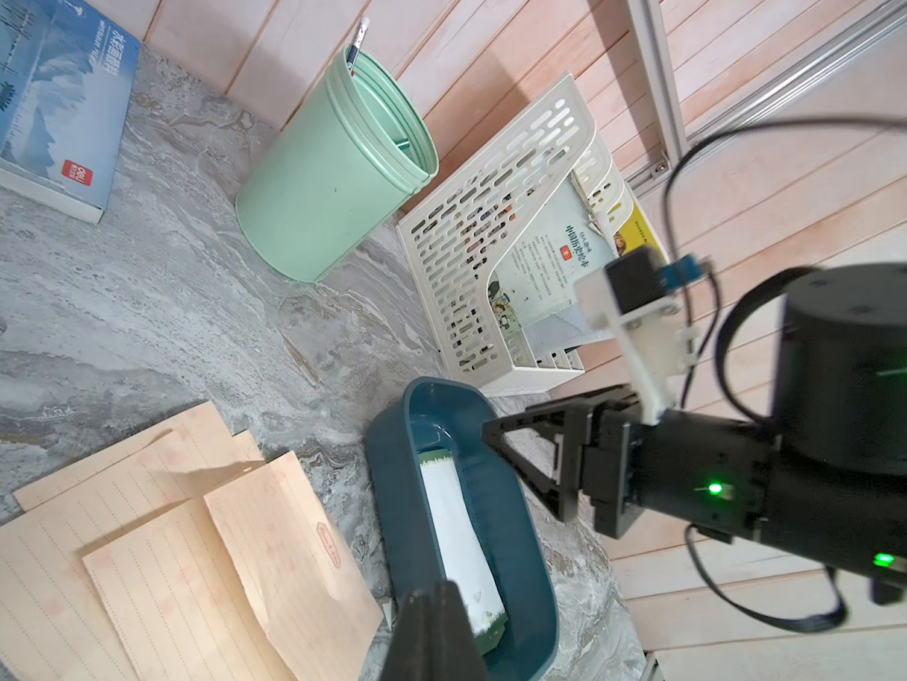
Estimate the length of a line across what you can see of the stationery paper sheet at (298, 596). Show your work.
Real size ≈ 7.3 cm
Edge pixels: (257, 617), (357, 567)
Apparent size = √((357 − 257)² + (617 − 567)²) = 112 px
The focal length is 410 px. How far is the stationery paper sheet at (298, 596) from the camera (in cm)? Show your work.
Distance = focal length × real size ÷ apparent size = 410 × 7.3 ÷ 112 = 26.7 cm
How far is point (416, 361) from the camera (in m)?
0.485
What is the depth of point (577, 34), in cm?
50.3
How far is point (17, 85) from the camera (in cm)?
24.7
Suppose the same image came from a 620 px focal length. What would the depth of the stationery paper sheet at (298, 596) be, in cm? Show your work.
Distance = focal length × real size ÷ apparent size = 620 × 7.3 ÷ 112 = 40.4 cm
